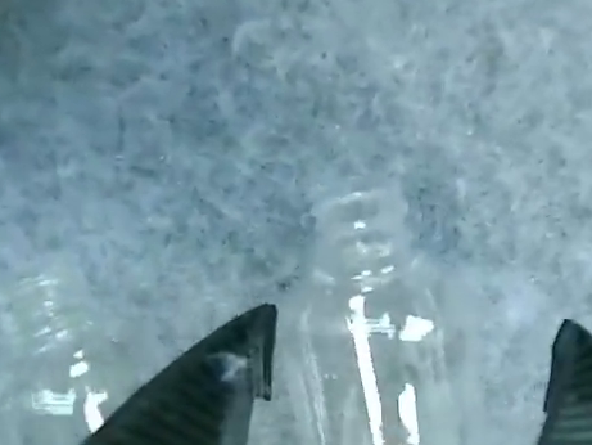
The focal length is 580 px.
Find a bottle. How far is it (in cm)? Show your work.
Pixel: (384, 390)
Opposite edges: (287, 360), (469, 352)
Span in pixels = √((469 − 287)² + (360 − 352)²) = 182 px
Real span ≈ 4.7 cm
Distance from the camera = focal length × real span / span in pixels = 580 × 4.7 / 182 = 15.0 cm
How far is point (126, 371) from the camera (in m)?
0.147
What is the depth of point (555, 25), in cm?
13.1
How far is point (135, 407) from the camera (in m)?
0.090
